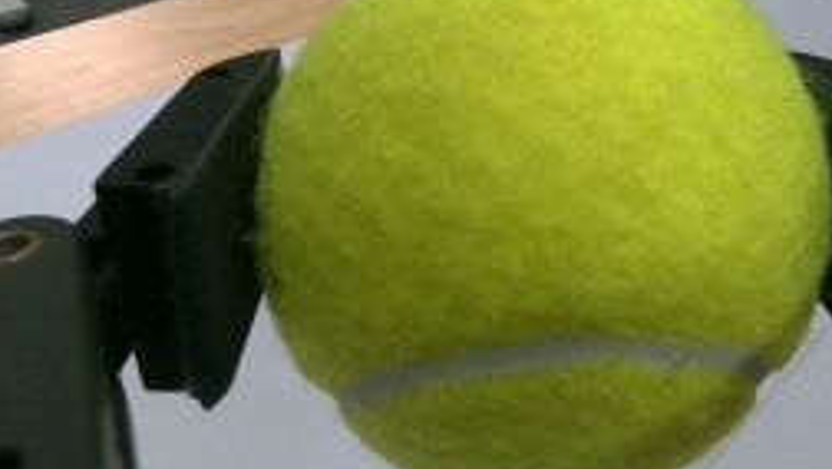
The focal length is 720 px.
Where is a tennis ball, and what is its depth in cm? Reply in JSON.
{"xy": [549, 206], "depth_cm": 5.2}
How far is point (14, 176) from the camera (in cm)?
31.6
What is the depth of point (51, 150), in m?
0.330
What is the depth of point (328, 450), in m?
0.254
